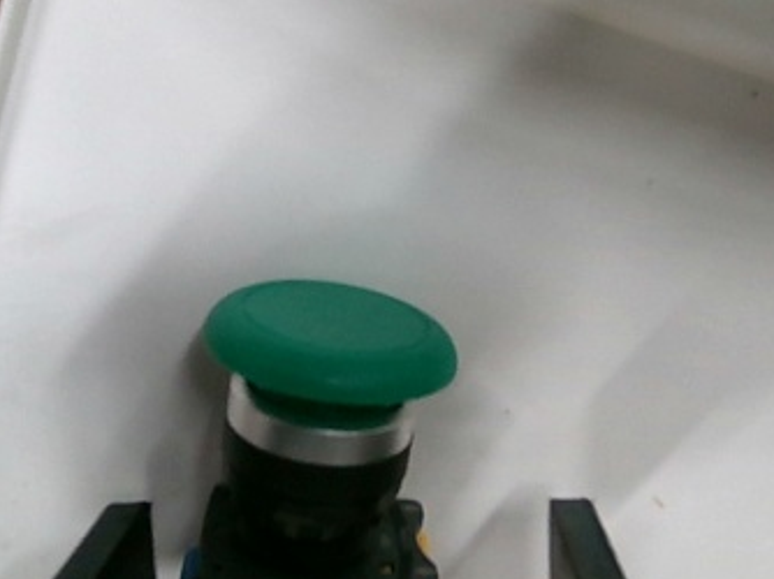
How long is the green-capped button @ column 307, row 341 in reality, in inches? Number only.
1.7
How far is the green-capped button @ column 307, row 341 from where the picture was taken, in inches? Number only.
5.7
